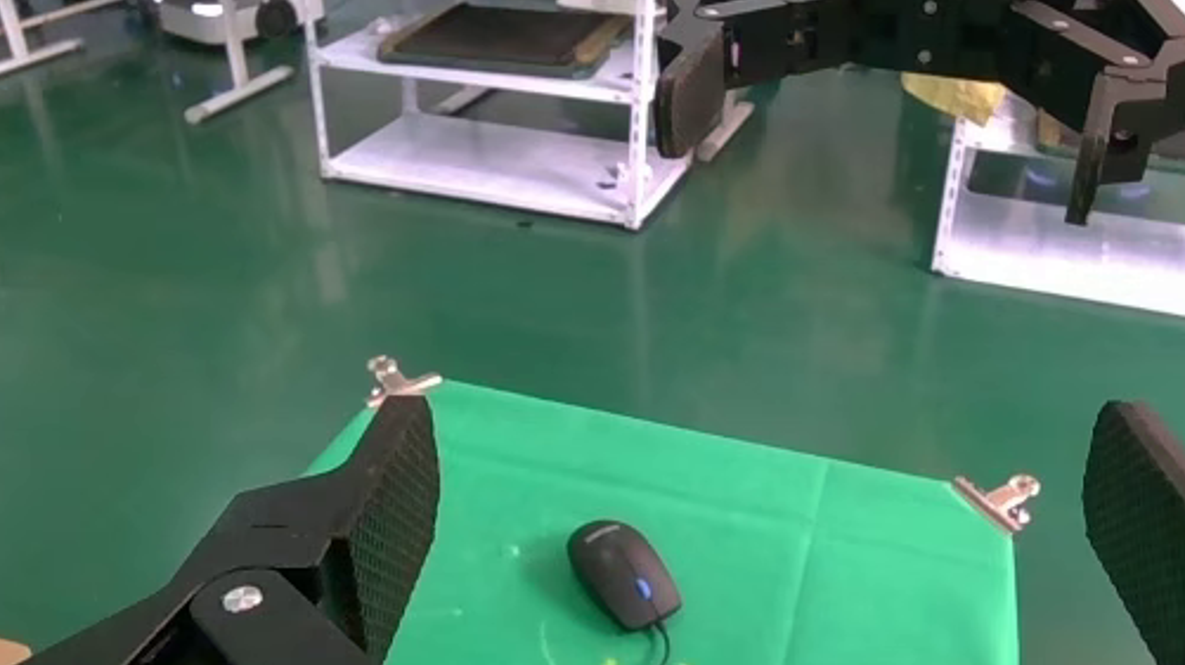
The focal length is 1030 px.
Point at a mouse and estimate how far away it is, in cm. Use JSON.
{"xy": [618, 566], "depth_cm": 78.2}
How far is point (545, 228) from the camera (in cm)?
298.1
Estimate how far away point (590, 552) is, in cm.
79.4
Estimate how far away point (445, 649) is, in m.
0.750
